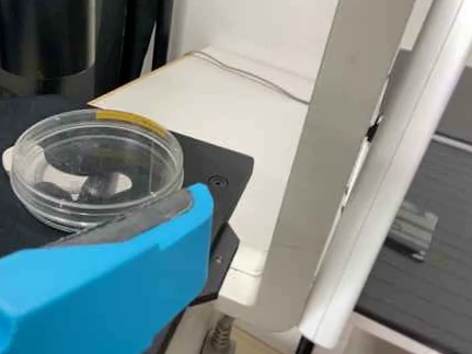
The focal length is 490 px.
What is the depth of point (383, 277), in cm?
27.1
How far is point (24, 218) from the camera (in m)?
0.255
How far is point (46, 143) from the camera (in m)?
0.292
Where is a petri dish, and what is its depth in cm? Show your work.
Pixel: (99, 166)
Endpoints: (14, 193), (172, 135)
Apparent size = √((172 - 14)² + (193 - 135)²) = 168 px
Actual size ≈ 9.5 cm
Distance = focal length · actual size / apparent size = 490 · 9.5 / 168 = 27.7 cm
